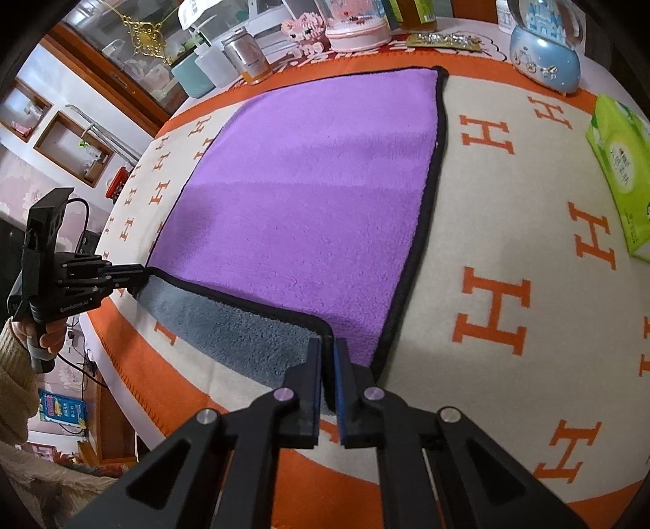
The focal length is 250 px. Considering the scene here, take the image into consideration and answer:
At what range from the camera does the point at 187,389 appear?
180 mm

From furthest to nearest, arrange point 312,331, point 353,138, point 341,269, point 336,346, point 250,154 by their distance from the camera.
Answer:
1. point 250,154
2. point 353,138
3. point 341,269
4. point 312,331
5. point 336,346

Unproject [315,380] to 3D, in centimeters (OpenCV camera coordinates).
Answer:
(-0.4, 3.8, 9.0)

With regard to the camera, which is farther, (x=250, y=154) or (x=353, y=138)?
(x=250, y=154)

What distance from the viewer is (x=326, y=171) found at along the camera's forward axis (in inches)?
7.37

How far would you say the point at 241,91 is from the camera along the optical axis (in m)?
0.340

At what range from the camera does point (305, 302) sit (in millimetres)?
159

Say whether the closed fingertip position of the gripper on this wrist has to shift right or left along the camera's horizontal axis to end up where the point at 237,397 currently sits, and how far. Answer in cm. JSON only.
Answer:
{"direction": "left", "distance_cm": 6.6}

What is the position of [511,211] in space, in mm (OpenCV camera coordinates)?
(125, -46, 129)

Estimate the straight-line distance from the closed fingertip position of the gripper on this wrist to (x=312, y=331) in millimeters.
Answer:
14

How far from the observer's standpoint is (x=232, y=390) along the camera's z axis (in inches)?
6.46

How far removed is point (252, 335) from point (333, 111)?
0.220 m

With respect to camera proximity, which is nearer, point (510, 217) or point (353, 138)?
point (510, 217)

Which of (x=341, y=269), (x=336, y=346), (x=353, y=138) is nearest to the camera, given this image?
(x=336, y=346)

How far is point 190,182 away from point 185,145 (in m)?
0.152

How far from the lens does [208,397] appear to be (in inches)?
6.69

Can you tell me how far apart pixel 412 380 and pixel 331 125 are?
8.68 inches

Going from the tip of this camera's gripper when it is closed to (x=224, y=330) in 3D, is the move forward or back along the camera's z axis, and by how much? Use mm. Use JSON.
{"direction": "forward", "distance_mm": 32}

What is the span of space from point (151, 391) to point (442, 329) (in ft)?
0.914

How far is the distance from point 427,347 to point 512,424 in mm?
75

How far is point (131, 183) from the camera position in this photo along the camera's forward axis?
42.6cm

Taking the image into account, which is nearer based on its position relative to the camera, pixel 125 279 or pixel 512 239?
pixel 512 239

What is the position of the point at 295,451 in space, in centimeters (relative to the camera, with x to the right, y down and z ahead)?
(-2.0, 11.2, 13.4)

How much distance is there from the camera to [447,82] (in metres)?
0.181

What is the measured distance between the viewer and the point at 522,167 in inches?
5.18

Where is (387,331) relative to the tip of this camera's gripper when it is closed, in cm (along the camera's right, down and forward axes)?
(3.3, -0.8, 0.5)

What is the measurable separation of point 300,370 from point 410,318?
73 millimetres
